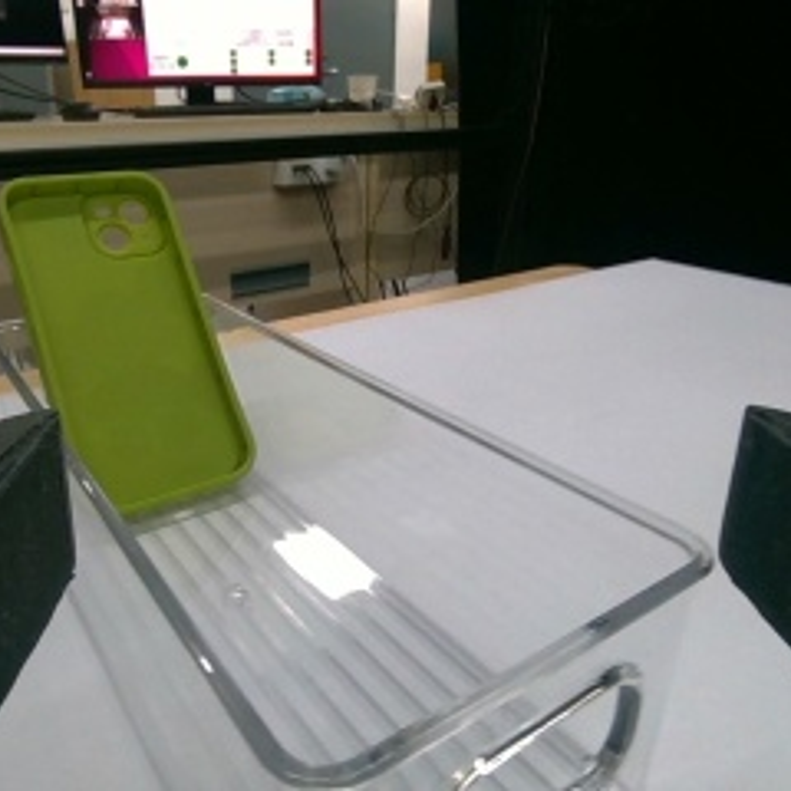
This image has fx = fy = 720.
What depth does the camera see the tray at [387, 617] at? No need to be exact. ~0.24 m
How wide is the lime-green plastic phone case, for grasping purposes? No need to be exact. ~0.07 m
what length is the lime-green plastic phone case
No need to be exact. ~0.15 m
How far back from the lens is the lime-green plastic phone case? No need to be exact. ~0.31 m
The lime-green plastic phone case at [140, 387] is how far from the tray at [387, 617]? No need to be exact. ~0.14 m
